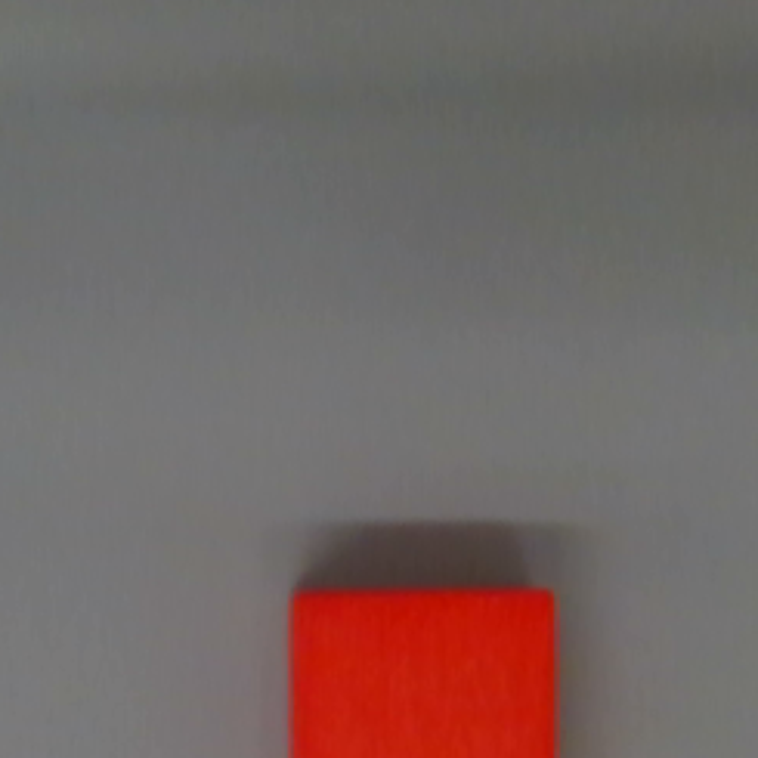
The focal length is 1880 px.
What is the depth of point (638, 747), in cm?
33.8
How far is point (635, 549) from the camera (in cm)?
33.9
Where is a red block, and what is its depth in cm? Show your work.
Pixel: (419, 688)
Opposite edges: (292, 719), (555, 719)
Apparent size = 555 − 292 = 263 px
Actual size ≈ 4.4 cm
Depth = focal length × actual size / apparent size = 1880 × 4.4 / 263 = 31.5 cm
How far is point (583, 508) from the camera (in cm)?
33.9
